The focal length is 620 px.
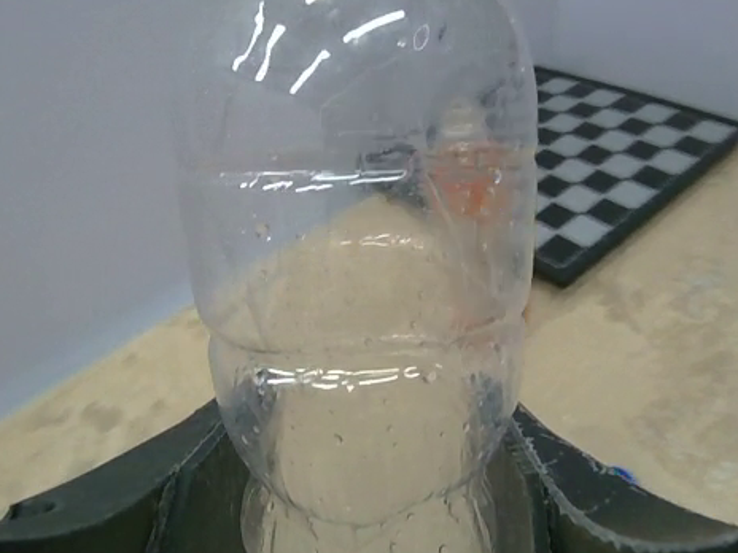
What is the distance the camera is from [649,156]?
2.116 feet

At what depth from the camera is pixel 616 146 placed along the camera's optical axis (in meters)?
0.671

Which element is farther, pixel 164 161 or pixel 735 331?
pixel 164 161

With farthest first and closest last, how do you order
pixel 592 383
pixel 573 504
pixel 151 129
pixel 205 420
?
pixel 151 129, pixel 592 383, pixel 205 420, pixel 573 504

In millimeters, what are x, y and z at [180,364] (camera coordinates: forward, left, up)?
(611, 182, -86)

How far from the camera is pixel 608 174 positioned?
2.093ft

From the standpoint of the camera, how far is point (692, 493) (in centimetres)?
40.1

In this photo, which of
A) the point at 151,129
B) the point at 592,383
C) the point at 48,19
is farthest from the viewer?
the point at 151,129

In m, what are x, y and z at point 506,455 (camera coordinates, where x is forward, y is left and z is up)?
(0.104, -0.024, -0.031)

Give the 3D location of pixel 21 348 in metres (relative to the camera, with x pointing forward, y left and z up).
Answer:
(0.629, 0.343, -0.072)

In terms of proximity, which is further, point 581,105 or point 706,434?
point 581,105

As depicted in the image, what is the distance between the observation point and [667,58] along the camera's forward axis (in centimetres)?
71.7

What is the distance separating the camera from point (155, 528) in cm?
7.8

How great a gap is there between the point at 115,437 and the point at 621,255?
1.626ft

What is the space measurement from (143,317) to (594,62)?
0.652 m

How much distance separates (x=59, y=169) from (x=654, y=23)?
66.1 centimetres

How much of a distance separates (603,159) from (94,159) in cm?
51.4

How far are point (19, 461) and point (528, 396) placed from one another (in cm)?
45.5

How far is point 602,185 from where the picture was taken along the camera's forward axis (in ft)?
2.058

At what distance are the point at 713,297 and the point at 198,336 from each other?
487mm

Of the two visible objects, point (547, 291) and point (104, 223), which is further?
point (104, 223)

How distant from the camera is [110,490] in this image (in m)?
0.082

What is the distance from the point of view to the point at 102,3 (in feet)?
1.774
